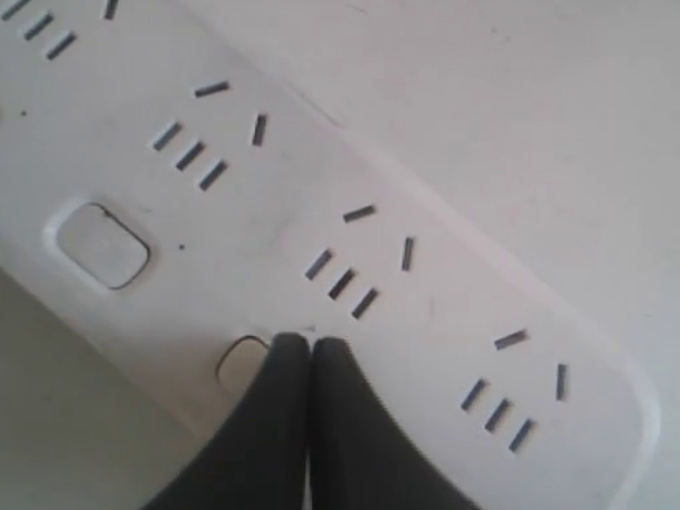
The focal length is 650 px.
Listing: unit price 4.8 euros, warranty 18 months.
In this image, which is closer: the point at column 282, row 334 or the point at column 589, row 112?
the point at column 282, row 334

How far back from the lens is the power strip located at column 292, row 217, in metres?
0.129 m

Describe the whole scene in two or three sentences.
A white power strip with several sets of dark slots lies diagonally across a pale surface. Two rounded buttons sit along its lower side, and dark gripper fingers reach in from the bottom edge. The image is slightly blurry.

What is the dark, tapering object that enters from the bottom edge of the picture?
The gripper's fingers

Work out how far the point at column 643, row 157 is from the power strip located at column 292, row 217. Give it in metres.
0.108 m

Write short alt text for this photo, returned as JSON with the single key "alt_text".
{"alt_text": "Close-up from above of a white power strip on a pale surface, with dark gripper fingers at the bottom"}

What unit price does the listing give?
4.8 euros

